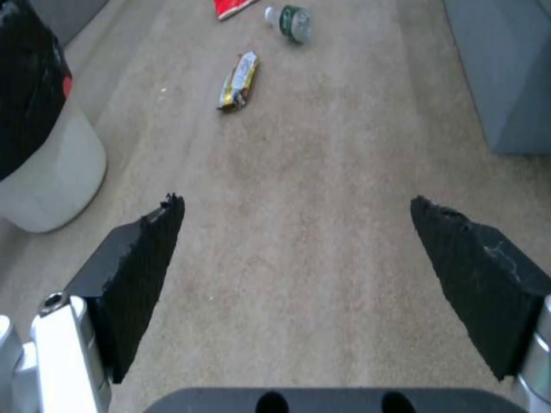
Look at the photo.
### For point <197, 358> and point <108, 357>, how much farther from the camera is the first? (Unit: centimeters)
Roughly 32.9 cm.

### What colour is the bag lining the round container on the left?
The bag is black.

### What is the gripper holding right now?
Nothing, it's open and empty.

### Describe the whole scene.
An open gripper with black pads is above a plain beige-brown surface. Ahead of it lie a small plastic bottle, a shiny yellow and silver wrapper and part of a red packet. A pale round container with a bag in it stands on the left, and a grey object is at the upper right.

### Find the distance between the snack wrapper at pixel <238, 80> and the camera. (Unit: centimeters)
I'd estimate 66.3 cm.

